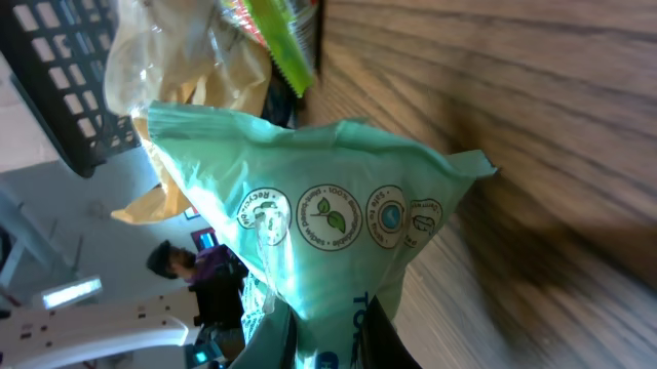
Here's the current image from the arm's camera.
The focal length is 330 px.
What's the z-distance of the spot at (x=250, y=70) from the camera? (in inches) 7.9 in
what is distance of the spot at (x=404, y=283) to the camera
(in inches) 6.7 in
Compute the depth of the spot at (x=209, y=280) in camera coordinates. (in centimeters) 45.9 cm
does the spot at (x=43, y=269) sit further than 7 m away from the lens no
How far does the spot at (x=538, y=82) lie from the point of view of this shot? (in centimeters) 7.1 cm
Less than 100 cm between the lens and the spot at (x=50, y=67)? yes
